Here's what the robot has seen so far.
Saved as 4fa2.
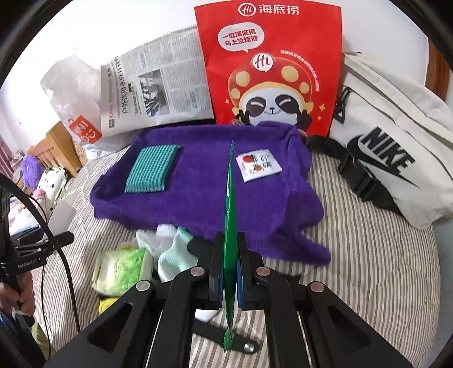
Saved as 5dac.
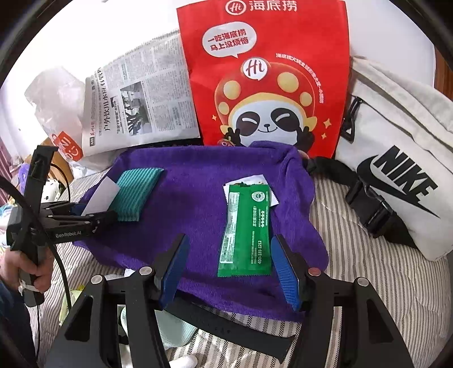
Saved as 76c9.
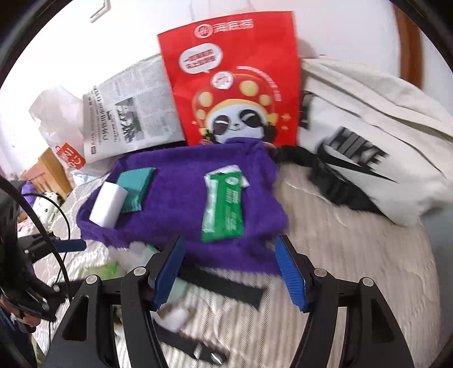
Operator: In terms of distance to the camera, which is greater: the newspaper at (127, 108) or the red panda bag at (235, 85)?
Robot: the newspaper
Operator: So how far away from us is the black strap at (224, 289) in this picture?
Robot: ~0.175 m
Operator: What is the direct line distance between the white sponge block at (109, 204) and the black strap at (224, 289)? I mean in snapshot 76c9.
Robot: ~0.224 m
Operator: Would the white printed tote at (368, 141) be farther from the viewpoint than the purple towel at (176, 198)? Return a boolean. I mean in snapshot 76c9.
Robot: false
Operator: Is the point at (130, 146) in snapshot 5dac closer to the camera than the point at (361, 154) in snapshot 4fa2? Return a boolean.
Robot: false
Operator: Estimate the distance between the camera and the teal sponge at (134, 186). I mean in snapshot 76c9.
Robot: ~0.303 m
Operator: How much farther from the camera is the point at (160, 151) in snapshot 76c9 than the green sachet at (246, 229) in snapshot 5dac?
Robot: 0.159 m
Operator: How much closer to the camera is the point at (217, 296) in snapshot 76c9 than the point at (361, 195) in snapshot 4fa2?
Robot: 0.043 m
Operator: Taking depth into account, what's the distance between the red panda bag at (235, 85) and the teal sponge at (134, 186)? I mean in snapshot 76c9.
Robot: ~0.262 m
